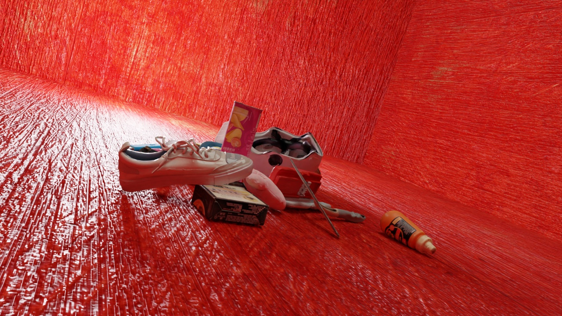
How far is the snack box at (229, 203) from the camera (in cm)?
76.6
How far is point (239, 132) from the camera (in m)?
0.894
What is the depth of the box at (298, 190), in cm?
102.4
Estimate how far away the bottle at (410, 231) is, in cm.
96.5
